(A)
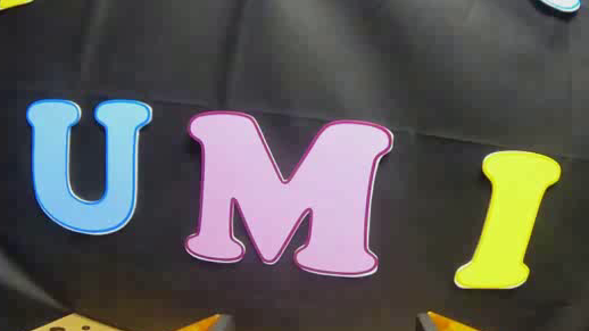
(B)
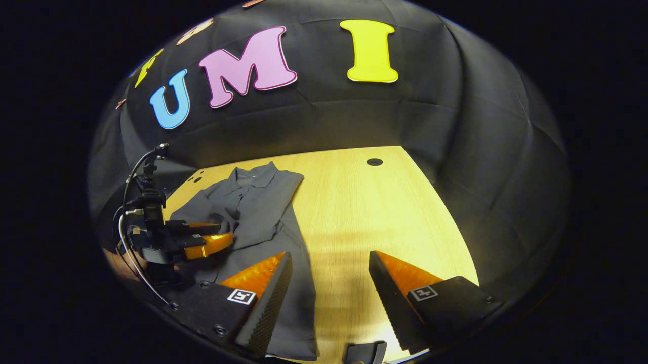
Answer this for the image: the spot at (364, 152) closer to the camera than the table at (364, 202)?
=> no
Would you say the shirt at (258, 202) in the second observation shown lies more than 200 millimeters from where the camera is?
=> yes
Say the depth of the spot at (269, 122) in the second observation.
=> about 555 millimeters
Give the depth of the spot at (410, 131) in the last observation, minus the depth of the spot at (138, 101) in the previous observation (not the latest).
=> -100 millimeters
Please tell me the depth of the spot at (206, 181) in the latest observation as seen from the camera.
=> about 642 millimeters
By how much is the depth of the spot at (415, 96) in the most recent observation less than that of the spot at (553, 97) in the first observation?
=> 142 millimeters
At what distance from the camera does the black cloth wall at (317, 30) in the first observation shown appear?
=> about 627 millimeters
